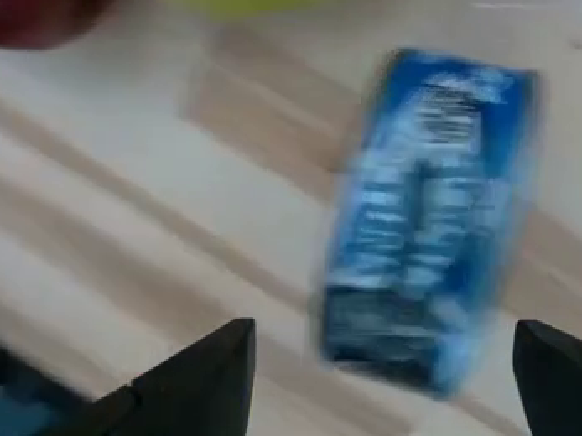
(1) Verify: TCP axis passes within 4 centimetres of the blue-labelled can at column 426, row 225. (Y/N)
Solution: Y
